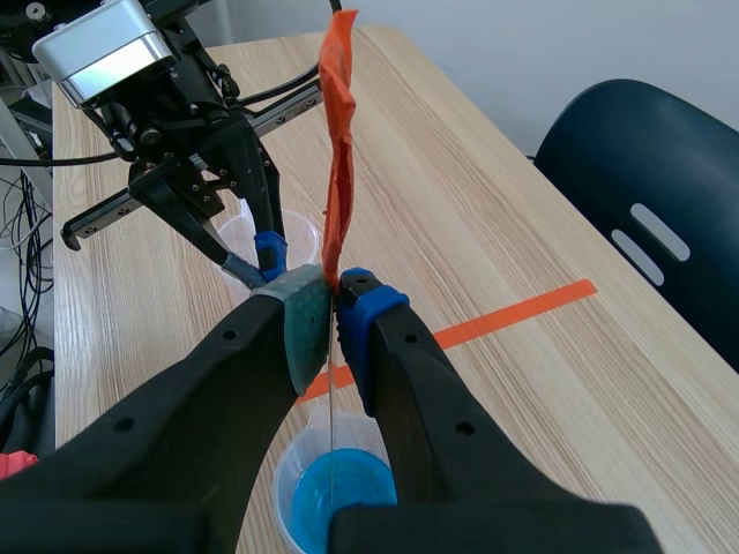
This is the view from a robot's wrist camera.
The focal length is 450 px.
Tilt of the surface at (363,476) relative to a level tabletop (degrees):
31
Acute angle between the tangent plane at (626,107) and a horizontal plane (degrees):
56
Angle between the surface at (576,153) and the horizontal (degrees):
79
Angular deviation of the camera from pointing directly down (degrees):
38
